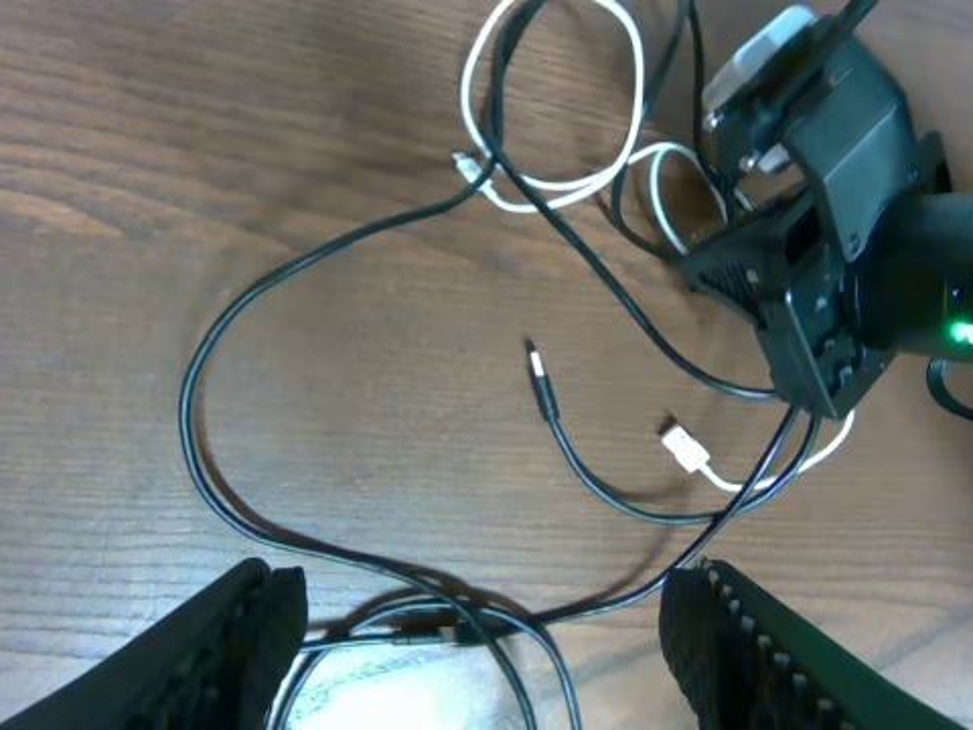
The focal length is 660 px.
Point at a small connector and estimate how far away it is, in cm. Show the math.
Pixel: (682, 445)
Endpoints: (664, 428), (703, 467)
Apparent size = √((703 − 664)² + (467 − 428)²) = 55 px
Real size ≈ 3.0 cm
Depth = focal length × real size ÷ apparent size = 660 × 3.0 ÷ 55 = 36.0 cm
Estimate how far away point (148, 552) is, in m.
0.278
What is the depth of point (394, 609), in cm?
30.0
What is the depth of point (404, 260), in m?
0.319
